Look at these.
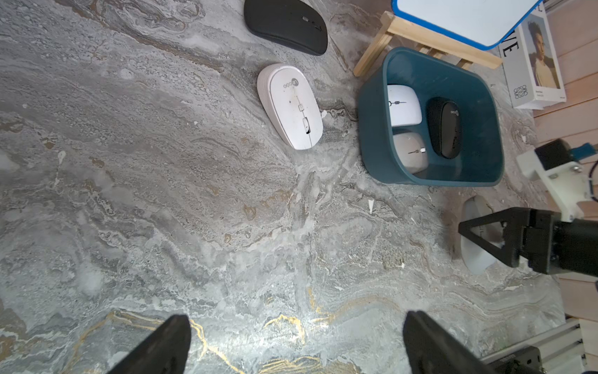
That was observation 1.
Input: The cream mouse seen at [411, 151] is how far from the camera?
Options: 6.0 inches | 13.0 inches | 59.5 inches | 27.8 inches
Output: 13.0 inches
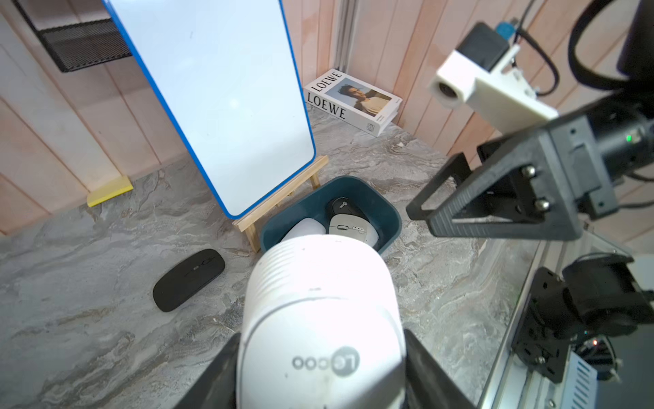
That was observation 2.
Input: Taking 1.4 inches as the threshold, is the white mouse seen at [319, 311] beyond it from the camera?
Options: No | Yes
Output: Yes
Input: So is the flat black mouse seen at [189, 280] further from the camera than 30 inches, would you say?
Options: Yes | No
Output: No
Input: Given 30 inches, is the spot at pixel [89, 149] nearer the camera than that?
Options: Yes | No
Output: Yes
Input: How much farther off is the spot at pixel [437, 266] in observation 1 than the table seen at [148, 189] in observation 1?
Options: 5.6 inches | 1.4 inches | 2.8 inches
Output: 5.6 inches
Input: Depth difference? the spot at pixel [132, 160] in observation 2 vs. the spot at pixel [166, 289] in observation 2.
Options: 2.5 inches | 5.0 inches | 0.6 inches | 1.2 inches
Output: 5.0 inches
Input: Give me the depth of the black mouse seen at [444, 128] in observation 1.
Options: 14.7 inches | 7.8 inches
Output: 14.7 inches
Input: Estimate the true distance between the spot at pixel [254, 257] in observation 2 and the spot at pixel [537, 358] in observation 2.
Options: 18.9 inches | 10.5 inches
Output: 18.9 inches
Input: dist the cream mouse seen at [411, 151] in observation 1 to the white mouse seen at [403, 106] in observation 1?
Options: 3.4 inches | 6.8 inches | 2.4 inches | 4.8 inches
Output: 2.4 inches
